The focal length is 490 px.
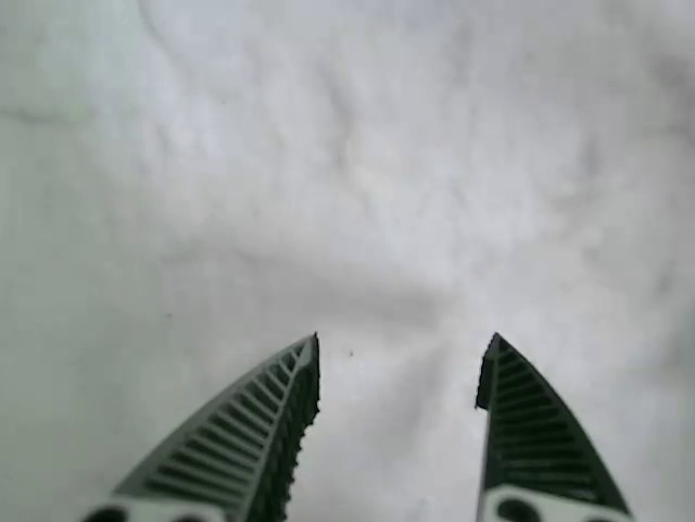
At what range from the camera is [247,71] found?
0.358 ft

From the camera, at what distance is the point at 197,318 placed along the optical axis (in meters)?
0.129

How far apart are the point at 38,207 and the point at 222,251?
0.152ft

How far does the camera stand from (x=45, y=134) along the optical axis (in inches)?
4.59

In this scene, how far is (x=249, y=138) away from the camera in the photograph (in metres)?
0.113

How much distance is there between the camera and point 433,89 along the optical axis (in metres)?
0.108

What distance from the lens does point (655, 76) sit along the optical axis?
0.104m

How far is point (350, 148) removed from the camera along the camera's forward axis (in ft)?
0.370

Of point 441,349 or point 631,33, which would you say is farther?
point 441,349

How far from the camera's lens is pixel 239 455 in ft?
0.289

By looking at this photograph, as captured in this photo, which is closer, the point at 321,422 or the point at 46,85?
the point at 46,85

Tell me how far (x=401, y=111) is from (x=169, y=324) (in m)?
0.079

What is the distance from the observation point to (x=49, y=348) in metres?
0.135

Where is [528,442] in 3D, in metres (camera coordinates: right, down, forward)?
(0.035, 0.035, 0.092)

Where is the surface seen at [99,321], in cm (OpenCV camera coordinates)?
(-6.3, 1.8, 13.1)

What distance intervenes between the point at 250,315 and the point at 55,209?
0.178 ft

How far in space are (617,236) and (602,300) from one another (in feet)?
0.053

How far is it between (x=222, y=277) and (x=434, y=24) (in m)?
0.076

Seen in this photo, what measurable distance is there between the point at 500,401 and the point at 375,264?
0.041 meters

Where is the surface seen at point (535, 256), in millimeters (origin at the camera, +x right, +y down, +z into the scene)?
(47, 0, 118)

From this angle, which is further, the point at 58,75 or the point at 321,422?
the point at 321,422
